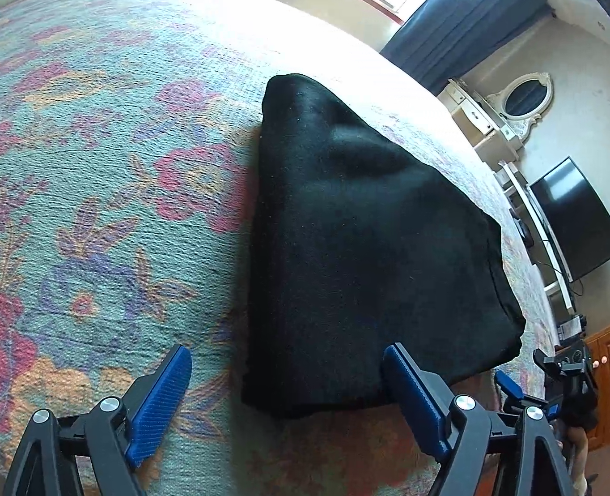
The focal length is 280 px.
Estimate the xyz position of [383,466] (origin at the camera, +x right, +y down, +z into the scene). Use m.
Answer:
(0.052, 0.134, 0.127)

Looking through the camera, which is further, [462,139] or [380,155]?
[462,139]

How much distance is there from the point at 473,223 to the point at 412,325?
0.592ft

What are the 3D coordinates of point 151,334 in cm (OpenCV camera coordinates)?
(-6.9, 3.8, 10.6)

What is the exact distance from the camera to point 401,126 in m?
0.504

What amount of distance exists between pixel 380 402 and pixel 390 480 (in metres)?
0.085

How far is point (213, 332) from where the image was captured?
12.3 cm

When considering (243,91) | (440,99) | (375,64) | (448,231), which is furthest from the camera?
(440,99)

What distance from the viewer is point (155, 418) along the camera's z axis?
6.6cm

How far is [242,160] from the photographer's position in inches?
7.77

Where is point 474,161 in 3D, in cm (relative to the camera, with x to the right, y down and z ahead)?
(67.1, -35.6, 90.1)

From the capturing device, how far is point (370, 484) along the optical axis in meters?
0.116

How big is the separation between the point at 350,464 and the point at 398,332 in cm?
8.2

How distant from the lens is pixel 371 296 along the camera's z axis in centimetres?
13.1

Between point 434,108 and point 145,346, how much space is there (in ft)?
4.307

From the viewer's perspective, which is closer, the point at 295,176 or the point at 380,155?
the point at 295,176

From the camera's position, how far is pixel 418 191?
206 mm

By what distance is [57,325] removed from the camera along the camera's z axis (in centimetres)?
8.1

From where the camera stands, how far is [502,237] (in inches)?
22.30

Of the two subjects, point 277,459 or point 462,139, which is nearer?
point 277,459

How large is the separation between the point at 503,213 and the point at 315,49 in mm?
772

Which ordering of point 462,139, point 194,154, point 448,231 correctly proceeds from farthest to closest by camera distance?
point 462,139 > point 448,231 > point 194,154
